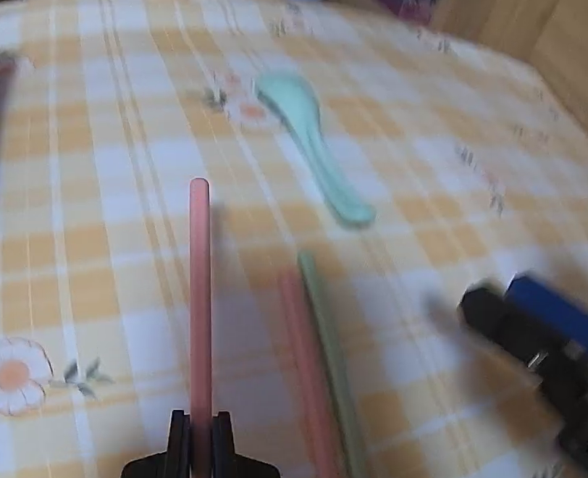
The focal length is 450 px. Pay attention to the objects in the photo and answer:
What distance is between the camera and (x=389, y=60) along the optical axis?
0.407 m

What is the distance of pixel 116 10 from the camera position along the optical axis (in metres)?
0.325

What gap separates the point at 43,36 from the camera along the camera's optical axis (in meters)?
0.289

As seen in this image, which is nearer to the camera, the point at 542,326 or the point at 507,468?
the point at 542,326

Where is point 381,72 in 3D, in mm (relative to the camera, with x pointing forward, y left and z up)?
(381, -84, 151)

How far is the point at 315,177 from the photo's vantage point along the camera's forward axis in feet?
0.829

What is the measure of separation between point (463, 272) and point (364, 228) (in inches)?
2.48

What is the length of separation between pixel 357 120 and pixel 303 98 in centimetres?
4.9

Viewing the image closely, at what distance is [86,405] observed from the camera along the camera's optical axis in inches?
5.45

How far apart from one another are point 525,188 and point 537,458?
0.222 meters

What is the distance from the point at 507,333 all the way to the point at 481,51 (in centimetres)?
52.8

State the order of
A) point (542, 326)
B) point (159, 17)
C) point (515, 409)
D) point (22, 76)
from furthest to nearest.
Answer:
point (159, 17) > point (22, 76) > point (515, 409) > point (542, 326)

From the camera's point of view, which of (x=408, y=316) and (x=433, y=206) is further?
(x=433, y=206)

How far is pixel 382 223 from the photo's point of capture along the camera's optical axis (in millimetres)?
246

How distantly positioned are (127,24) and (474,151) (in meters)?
0.295

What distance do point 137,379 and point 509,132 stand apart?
404 mm

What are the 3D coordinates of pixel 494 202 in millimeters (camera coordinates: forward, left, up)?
(298, -145, 30)

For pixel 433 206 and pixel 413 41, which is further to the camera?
pixel 413 41

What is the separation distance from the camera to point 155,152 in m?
0.231

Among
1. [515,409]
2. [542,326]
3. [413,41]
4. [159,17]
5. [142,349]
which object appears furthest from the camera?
[413,41]

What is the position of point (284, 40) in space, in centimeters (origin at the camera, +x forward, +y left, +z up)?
(36.9, 0.1, 17.6)

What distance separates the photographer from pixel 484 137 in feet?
1.194

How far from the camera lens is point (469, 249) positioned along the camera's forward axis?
0.255 m
